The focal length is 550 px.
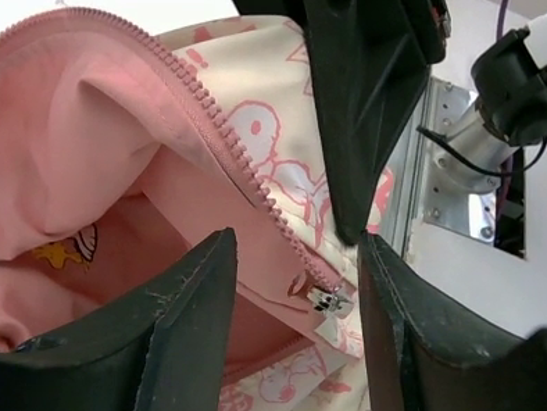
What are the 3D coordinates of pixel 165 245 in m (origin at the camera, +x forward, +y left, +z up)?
(0.454, 0.087, -0.031)

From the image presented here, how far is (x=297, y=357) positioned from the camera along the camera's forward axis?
425 millimetres

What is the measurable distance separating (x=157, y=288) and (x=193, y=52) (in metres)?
0.089

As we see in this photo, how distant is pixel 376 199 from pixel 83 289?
0.251 m

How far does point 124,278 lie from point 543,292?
399mm

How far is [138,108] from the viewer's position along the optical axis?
16.9cm

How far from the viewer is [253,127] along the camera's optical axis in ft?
0.545

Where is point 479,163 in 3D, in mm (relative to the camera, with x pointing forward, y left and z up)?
(542, -212, 44)

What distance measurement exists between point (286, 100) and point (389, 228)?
37.7 centimetres

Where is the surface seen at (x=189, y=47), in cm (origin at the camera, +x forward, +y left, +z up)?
(16.8, 2.6, 4.9)

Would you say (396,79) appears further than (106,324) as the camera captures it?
Yes

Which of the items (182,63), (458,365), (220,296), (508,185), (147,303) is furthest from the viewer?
(508,185)

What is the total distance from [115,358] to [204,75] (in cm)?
11.4

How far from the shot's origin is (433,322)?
8.3 cm

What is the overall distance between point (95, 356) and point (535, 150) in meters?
0.653

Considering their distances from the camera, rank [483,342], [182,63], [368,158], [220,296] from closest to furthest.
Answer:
[483,342], [220,296], [182,63], [368,158]

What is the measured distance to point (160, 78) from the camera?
16.3 cm

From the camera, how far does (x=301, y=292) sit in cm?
19.4

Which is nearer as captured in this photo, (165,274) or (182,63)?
(165,274)

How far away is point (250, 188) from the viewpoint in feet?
0.528

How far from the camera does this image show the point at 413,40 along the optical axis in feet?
0.660

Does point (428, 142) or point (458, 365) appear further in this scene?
point (428, 142)

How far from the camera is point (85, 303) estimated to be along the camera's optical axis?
37.8 centimetres
